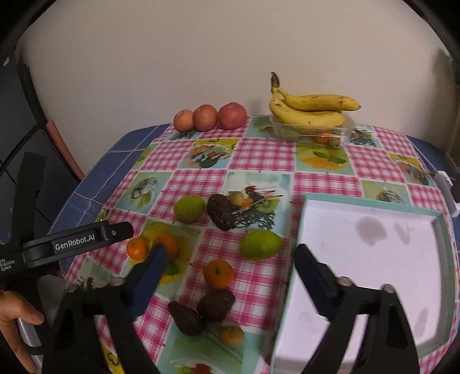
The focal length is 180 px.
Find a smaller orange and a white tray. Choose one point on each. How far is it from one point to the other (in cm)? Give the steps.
Smaller orange: pixel (218, 273), depth ≈ 18.9 cm
White tray: pixel (374, 243), depth ≈ 18.1 cm
Offset in the image plane ≈ 22.0 cm
Depth offset = 18.9 - 18.1 = 0.8 cm
Total distance = sqrt(offset in the image plane^2 + depth offset^2) = sqrt(22.0^2 + 0.8^2) = 22.0 cm
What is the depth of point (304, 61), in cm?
32.2
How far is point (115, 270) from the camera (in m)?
0.241
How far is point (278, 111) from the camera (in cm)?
31.7
